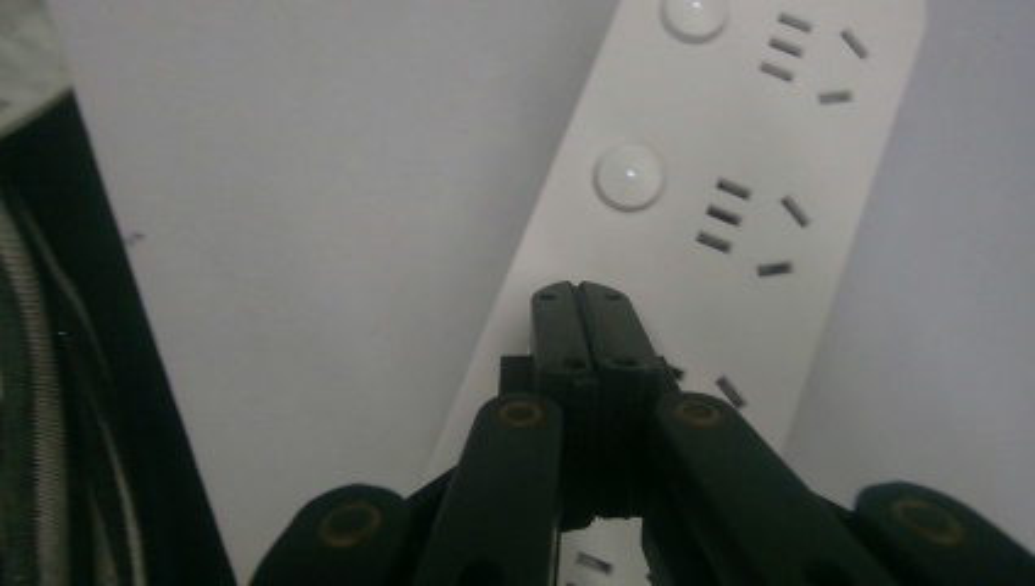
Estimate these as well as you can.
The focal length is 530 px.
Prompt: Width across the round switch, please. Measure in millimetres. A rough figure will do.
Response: 15 mm.

